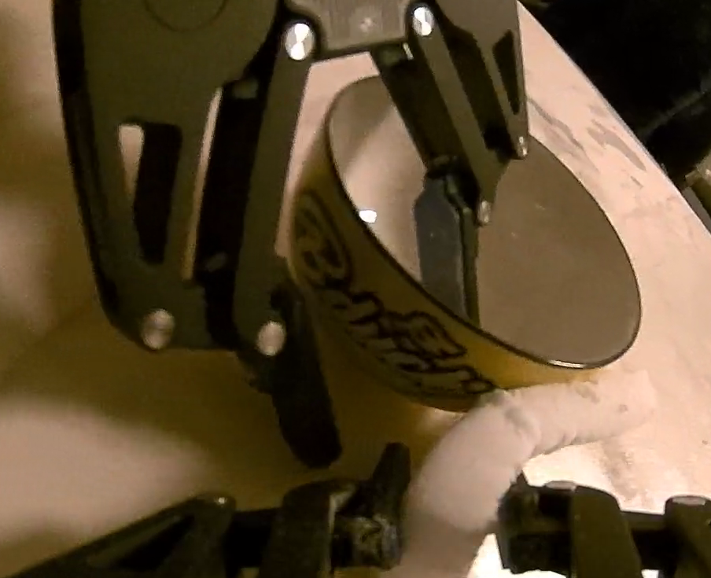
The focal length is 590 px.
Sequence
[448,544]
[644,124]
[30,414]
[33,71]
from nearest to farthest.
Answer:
[448,544], [30,414], [33,71], [644,124]

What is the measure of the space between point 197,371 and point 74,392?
0.129 ft

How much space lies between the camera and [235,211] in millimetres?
114

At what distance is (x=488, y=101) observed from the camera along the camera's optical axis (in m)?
0.151

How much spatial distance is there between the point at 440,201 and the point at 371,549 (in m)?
0.097

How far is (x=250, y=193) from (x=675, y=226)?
1.416 ft

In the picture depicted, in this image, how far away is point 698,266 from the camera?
16.30 inches

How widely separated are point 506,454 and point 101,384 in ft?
0.371

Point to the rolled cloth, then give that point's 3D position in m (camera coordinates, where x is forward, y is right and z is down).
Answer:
(499, 436), at (0.113, 0.028, 0.030)

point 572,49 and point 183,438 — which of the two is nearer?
point 183,438

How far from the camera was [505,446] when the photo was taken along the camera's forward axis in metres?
0.112

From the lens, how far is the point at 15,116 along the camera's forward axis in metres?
0.196

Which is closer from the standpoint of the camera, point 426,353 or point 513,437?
point 513,437

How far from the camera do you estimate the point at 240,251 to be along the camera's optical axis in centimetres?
11.5

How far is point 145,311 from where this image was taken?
0.361 ft

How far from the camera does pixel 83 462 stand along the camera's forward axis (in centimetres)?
14.2

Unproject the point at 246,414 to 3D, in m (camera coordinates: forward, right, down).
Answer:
(0.176, -0.034, 0.038)

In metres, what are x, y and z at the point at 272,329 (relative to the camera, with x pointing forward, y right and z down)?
(0.129, -0.018, 0.009)
